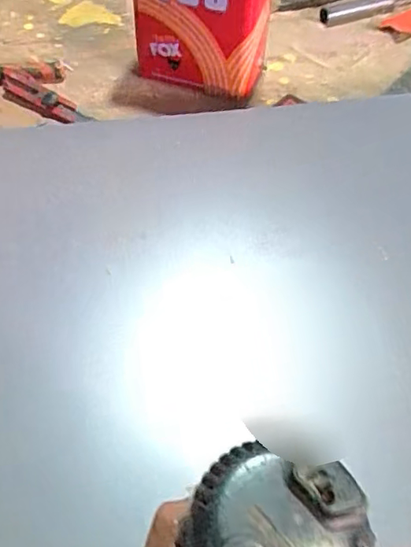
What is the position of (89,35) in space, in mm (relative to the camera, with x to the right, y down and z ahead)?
(-184, -378, 841)

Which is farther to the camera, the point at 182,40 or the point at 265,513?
the point at 182,40

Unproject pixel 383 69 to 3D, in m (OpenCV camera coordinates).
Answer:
(0.261, -0.299, 0.797)

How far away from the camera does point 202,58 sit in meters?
0.715

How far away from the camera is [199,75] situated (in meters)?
0.742

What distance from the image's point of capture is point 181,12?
661 millimetres

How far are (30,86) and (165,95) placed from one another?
0.614 feet

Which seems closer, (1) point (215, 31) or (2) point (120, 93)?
(1) point (215, 31)

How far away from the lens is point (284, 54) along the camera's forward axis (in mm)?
804

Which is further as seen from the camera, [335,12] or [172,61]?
[335,12]

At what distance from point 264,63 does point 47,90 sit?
31.3cm

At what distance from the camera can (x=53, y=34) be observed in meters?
0.832

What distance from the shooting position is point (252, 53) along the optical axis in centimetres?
71.2

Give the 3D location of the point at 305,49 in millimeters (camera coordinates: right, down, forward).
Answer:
(152, -340, 822)

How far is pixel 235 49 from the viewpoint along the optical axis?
2.258ft

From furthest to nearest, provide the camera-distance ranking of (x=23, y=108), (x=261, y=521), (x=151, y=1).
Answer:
(x=23, y=108), (x=151, y=1), (x=261, y=521)

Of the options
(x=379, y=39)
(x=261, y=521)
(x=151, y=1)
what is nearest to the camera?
(x=261, y=521)

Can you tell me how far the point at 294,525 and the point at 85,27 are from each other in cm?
82.9

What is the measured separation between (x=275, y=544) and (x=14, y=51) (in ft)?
2.655

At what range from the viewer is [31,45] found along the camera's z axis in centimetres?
82.0

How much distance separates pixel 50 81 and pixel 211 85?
0.751 ft

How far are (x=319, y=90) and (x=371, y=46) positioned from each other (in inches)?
5.43

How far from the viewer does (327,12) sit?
0.870 meters
